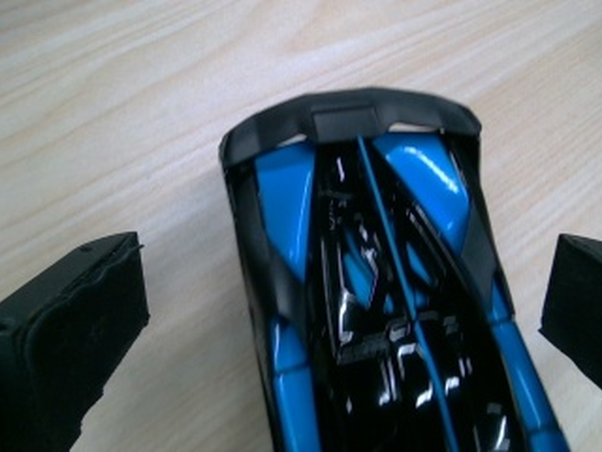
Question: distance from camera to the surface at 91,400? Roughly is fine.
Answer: 0.07m

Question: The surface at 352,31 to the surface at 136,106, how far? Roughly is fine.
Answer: 0.09m

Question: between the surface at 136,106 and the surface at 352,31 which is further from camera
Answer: the surface at 352,31

